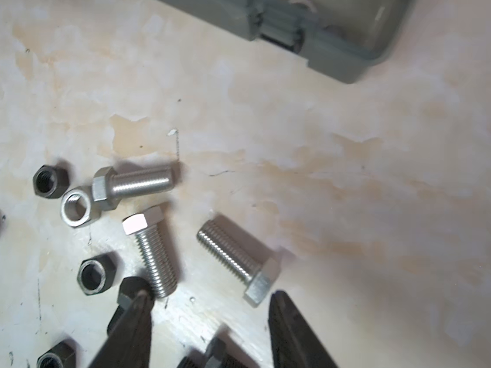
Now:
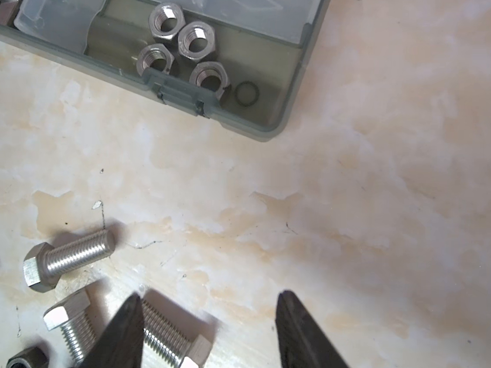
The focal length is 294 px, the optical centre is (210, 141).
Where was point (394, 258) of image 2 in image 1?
[474, 209]
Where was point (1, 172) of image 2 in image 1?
[82, 95]
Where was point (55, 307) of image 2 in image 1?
[133, 215]
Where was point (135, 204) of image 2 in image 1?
[210, 135]
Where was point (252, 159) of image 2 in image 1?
[332, 101]
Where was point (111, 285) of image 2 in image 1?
[181, 207]
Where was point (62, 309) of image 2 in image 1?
[141, 216]
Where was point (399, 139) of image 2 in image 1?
[490, 94]
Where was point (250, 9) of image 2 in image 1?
out of view
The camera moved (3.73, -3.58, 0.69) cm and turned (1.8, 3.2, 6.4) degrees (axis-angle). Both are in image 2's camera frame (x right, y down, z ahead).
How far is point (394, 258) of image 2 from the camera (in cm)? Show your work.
In image 1: (474, 209)
Lens distortion: small, but non-square pixels can throw off triangulation
Depth ≈ 16.0 cm
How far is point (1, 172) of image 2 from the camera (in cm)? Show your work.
In image 1: (82, 95)
Lens distortion: small
With the camera's turn undone = (82, 95) rotated by (-1.8, -3.2, -6.4) degrees = (59, 119)
Shift in x = 59 - 1 = 58 px
Pixels from centre = 59 - 210 = -151 px
Depth = (focal length * move right - pixels from centre * move ahead) / shift = (294 * 3.73 - (-151) * 0.69) / 58 = (1096.62 - (-104.19)) / 58 = 1200.81 / 58 = 20.7 cm
